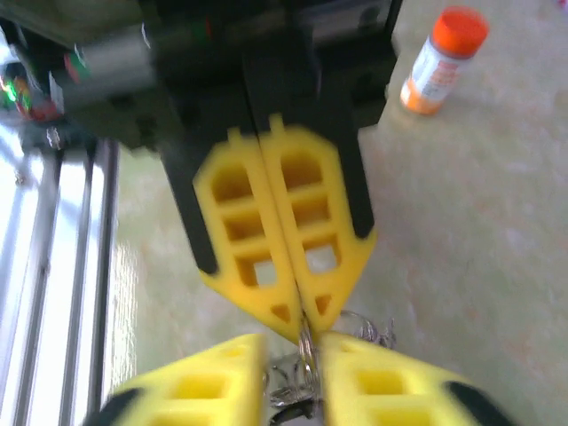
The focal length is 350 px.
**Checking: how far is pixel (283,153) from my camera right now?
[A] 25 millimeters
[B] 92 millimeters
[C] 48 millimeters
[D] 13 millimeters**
[B]

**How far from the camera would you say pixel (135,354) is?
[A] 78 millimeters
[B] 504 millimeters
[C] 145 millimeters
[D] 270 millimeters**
[D]

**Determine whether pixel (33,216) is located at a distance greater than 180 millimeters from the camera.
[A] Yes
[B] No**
[A]

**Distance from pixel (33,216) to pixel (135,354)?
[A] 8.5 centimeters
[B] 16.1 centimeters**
[B]

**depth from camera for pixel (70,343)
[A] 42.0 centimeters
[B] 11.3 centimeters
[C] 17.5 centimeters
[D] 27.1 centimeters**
[D]

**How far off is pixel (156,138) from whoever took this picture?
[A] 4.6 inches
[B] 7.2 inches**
[A]

